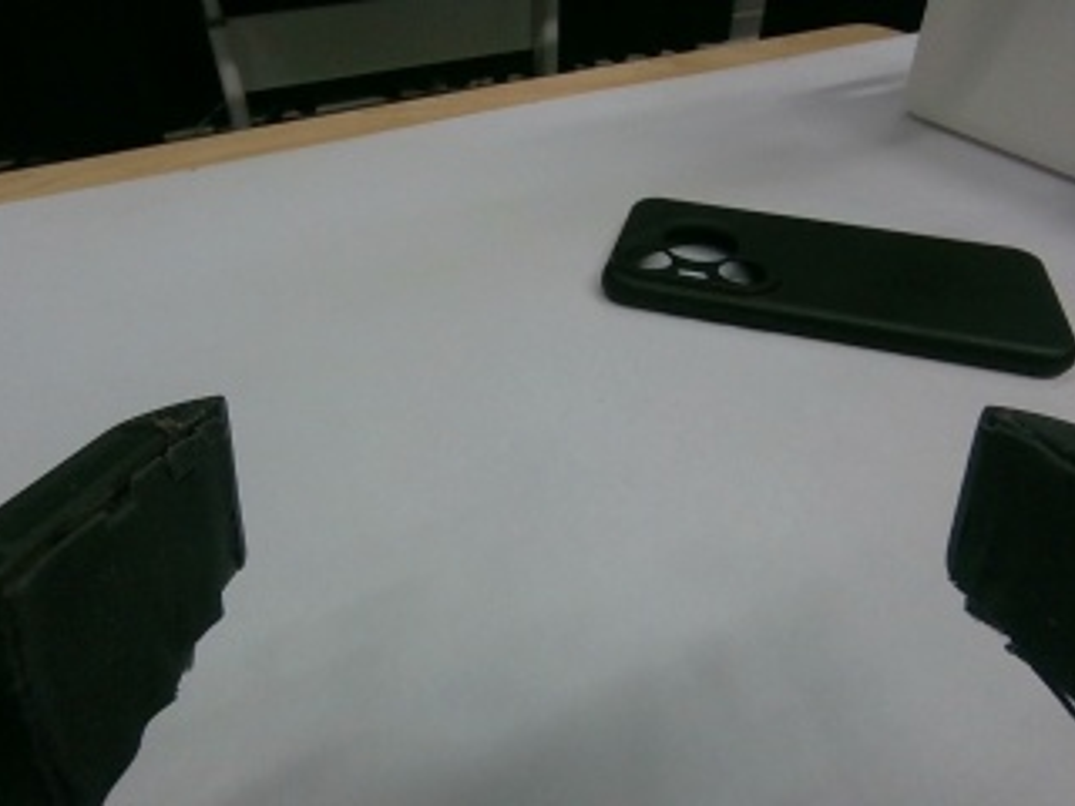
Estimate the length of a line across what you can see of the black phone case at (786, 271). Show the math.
Actual size ≈ 16.2 cm
Endpoints: (615, 242), (1066, 319)
Apparent size = √((1066 - 615)² + (319 - 242)²) = 458 px
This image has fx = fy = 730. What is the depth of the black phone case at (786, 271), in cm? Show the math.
Distance = focal length × actual size / apparent size = 730 × 16.2 / 458 = 25.8 cm
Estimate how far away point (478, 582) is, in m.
0.18
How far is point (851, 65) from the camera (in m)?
0.50
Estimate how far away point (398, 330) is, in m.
0.26
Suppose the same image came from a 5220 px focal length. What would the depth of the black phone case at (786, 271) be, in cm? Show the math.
Distance = focal length × actual size / apparent size = 5220 × 16.2 / 458 = 184.6 cm
